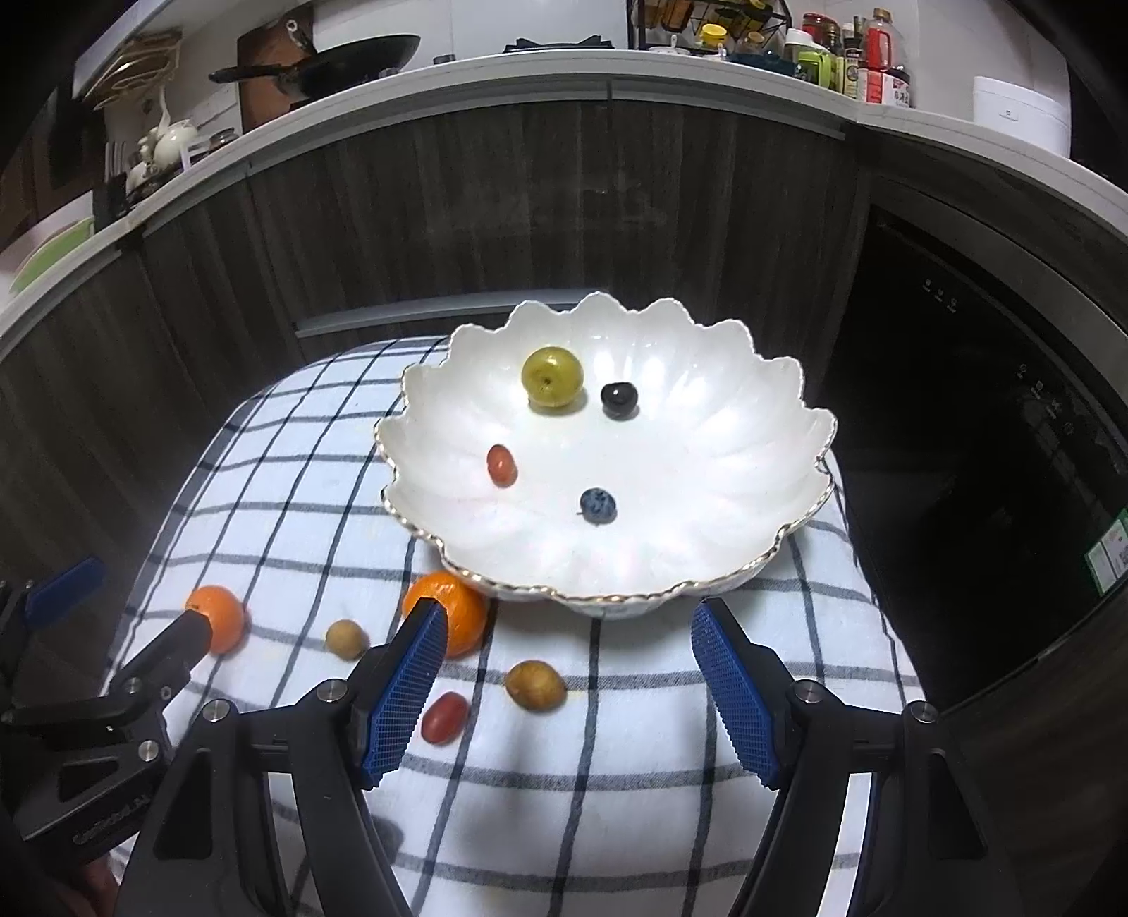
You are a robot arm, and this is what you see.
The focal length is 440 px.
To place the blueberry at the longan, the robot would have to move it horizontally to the left in the image.
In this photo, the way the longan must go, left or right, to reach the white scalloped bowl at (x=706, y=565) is right.
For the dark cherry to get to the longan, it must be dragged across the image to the left.
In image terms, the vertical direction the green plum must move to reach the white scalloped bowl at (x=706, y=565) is down.
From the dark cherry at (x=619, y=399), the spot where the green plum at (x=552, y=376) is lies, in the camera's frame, 5.0 cm to the left, 1.7 cm up and 0.4 cm back.
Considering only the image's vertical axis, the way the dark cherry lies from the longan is up.
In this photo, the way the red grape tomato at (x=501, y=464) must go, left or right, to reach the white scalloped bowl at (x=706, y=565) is right.
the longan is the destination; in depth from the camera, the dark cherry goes closer
